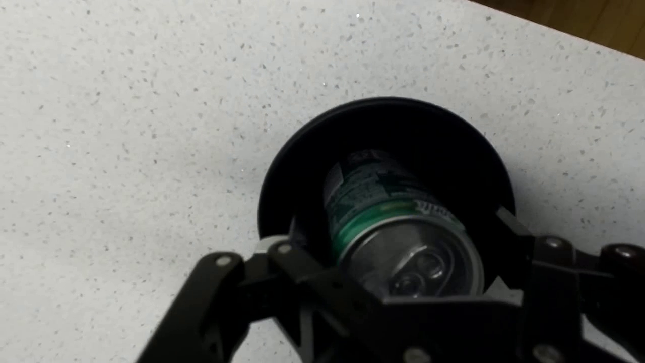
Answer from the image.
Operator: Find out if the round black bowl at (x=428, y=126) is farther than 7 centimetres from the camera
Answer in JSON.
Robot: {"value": true}
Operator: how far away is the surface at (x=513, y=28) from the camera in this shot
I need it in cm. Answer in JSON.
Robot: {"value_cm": 20.4}
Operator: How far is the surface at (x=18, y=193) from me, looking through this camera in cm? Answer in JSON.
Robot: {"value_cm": 25.1}
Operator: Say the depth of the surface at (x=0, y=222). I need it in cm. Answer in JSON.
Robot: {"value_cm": 25.8}
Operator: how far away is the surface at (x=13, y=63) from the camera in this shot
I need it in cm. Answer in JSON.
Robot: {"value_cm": 22.7}
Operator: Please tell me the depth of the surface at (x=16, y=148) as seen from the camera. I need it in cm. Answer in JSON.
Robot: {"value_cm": 24.2}
